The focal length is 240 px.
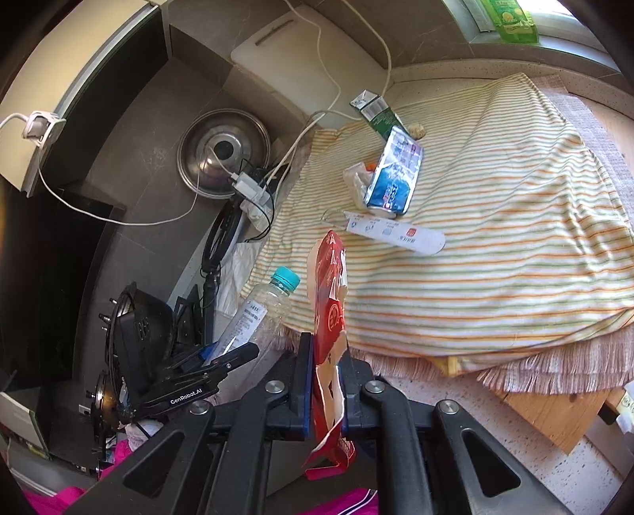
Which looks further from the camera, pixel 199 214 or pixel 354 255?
pixel 199 214

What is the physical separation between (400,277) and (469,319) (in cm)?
8.7

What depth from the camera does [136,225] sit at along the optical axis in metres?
0.623

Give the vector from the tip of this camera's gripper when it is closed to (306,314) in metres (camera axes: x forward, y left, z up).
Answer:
(0.197, 0.019, -0.019)

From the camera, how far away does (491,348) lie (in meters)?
0.147

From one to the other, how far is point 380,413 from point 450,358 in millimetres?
139

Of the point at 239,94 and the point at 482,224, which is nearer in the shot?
the point at 482,224

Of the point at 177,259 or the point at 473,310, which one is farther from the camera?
the point at 177,259

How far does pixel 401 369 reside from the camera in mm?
218

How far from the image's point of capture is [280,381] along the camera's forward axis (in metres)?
0.084

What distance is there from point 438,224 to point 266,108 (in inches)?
23.20

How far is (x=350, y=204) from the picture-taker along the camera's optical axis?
1.193 ft

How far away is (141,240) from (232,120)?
49.1 cm

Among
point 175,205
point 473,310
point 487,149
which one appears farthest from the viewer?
point 175,205

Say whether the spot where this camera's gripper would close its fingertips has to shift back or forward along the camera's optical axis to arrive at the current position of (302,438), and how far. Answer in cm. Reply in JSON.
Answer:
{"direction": "back", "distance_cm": 6.5}

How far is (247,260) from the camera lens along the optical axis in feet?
1.747

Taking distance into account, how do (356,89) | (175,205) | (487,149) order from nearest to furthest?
(487,149), (356,89), (175,205)

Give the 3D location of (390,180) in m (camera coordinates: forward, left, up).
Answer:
(0.289, -0.092, 0.120)

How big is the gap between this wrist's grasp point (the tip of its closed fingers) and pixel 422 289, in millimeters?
130

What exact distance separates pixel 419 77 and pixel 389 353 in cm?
62.9

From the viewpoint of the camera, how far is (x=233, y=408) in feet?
0.233

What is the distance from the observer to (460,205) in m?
0.223

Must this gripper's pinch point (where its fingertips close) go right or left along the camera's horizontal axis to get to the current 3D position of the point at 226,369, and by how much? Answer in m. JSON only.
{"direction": "left", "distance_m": 0.085}

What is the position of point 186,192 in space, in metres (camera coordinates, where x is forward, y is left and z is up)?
(0.667, 0.427, 0.261)

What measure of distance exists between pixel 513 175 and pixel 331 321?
256mm

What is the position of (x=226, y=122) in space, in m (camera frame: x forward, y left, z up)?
(0.606, 0.286, 0.465)

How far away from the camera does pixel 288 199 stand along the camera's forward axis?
49.9cm
